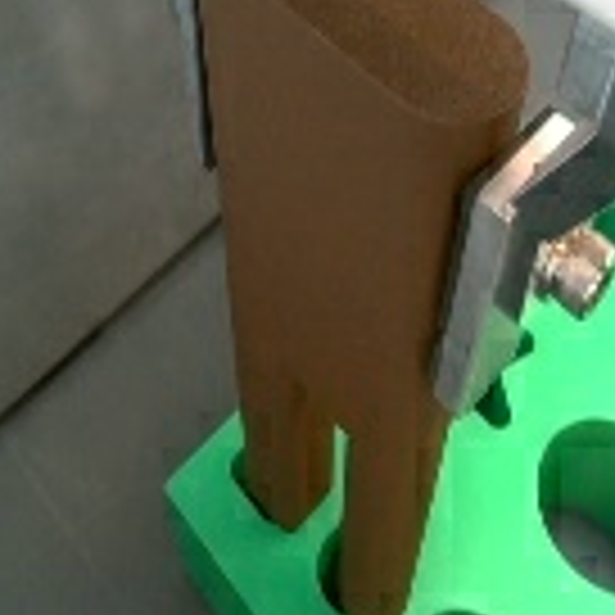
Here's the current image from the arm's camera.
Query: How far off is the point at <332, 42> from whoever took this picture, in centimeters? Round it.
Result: 12 cm.
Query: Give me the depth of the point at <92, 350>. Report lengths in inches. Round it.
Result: 13 in.
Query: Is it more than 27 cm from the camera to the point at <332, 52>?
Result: No.
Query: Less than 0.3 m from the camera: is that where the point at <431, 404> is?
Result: Yes.
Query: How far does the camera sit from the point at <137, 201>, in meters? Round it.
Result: 0.35 m.
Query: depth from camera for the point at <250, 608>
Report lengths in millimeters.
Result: 224 mm.
